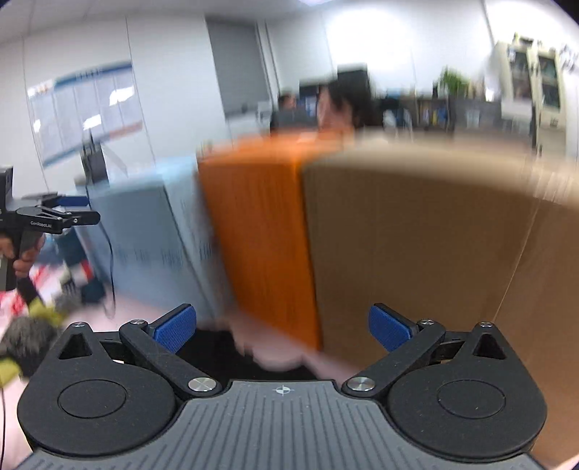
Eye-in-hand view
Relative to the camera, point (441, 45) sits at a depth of 2.26 metres.
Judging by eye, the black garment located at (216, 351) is 0.35 metres from the camera.
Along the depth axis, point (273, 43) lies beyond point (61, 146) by 1.63 metres.
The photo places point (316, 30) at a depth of 3.04 metres.
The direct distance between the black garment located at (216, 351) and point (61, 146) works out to 2.66 metres.
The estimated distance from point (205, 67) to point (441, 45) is 3.10 metres.
